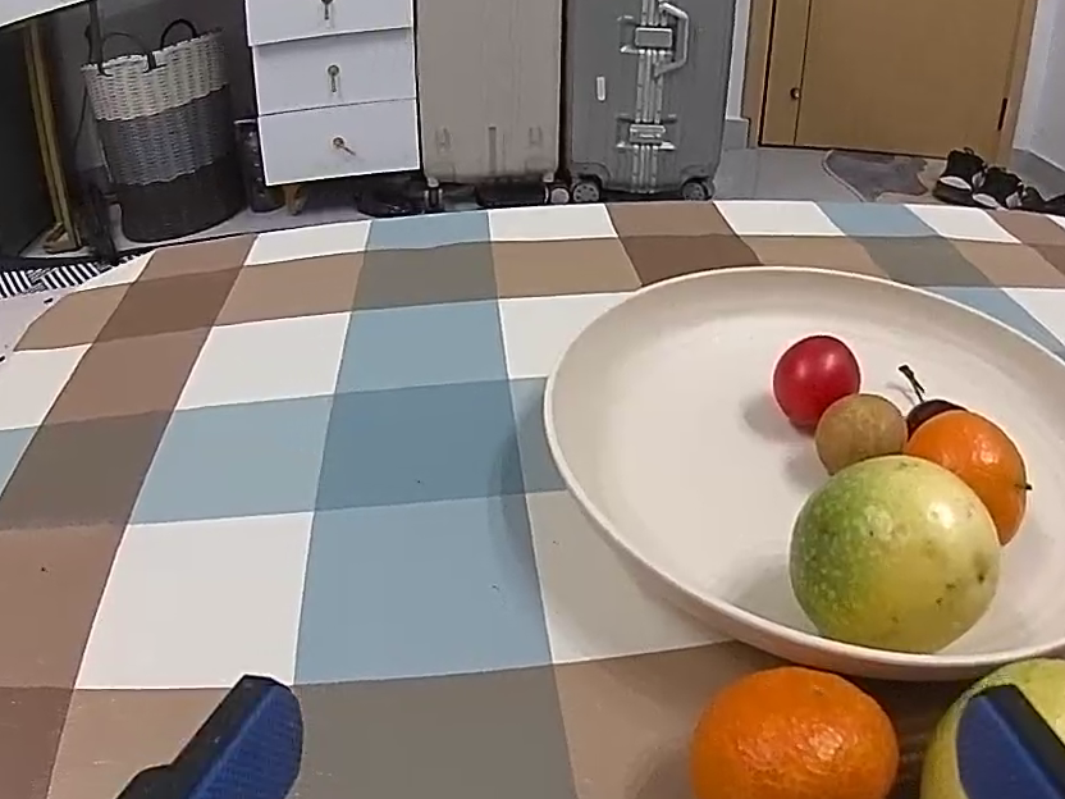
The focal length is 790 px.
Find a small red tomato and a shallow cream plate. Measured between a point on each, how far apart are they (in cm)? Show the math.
Small red tomato: at (817, 371), depth ≈ 24.4 cm
Shallow cream plate: at (667, 435), depth ≈ 25.1 cm
Gap in the image plane ≈ 5.2 cm
Depth gap = 25.1 - 24.4 = 0.7 cm
Total distance = sqrt(gap in the image plane^2 + depth gap^2) = sqrt(5.2^2 + 0.7^2) = 5.2 cm
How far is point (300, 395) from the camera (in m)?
0.27
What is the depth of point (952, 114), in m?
2.13
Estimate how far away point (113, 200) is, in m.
1.46
